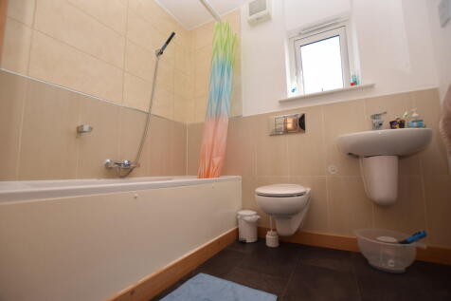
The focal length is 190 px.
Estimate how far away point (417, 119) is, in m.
1.168
